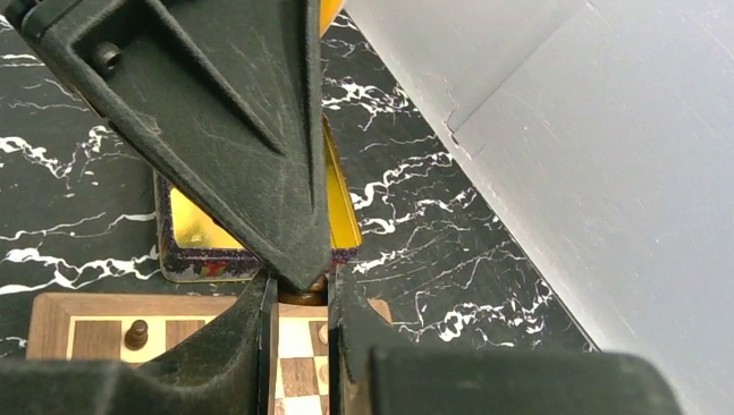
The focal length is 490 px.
- Estimate the distance between the camera and the surface at (x=573, y=314). Measure in mm. Just the number.
= 624
- Distance, the surface at (x=157, y=212) to the surface at (x=170, y=9) in mm? Just the number.
= 336
- From where the camera stands, is the surface at (x=170, y=9) or the surface at (x=411, y=284) closer?
= surface at (x=170, y=9)
